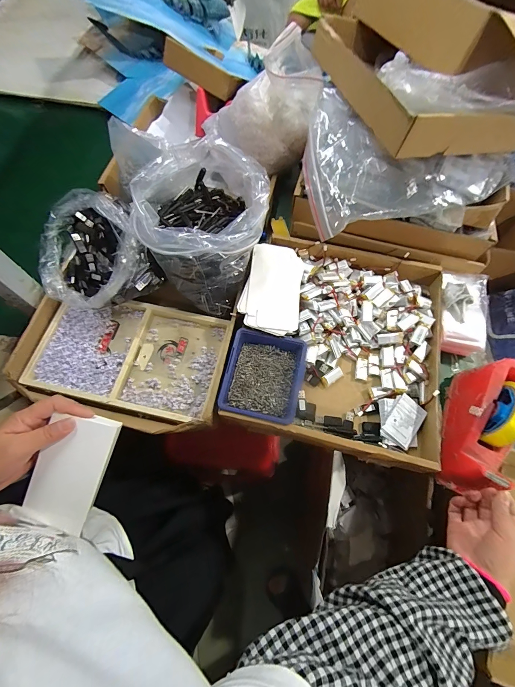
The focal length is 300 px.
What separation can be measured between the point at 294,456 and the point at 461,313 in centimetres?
86.5

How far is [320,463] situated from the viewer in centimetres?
118.6

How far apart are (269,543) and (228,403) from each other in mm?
929

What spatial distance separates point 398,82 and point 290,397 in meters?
0.51

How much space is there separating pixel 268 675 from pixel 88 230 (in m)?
0.69

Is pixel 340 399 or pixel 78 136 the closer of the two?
pixel 340 399

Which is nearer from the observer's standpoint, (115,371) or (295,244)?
(115,371)

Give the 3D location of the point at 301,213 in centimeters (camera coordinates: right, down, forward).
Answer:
(8.8, -26.0, 60.2)

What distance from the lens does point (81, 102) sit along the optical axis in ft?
2.84

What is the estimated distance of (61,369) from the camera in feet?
1.73

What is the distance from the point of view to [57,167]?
85.6 centimetres

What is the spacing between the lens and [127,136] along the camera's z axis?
1.793 feet

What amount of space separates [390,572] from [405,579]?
16 millimetres

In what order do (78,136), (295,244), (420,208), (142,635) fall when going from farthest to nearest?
(78,136) → (295,244) → (420,208) → (142,635)

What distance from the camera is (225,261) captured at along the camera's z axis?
483mm

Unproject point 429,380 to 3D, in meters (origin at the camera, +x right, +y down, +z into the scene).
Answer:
(0.299, 0.064, 0.522)

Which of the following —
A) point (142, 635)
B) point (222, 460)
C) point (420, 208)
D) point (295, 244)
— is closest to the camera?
point (142, 635)

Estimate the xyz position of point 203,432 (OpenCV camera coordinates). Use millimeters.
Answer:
(-129, 212, 720)

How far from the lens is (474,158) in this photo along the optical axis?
50.4 centimetres

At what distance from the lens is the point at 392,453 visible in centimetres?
45.1

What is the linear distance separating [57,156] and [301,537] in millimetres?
1519

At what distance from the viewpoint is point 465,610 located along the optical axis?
0.30 meters

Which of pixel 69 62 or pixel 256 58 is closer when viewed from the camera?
pixel 256 58
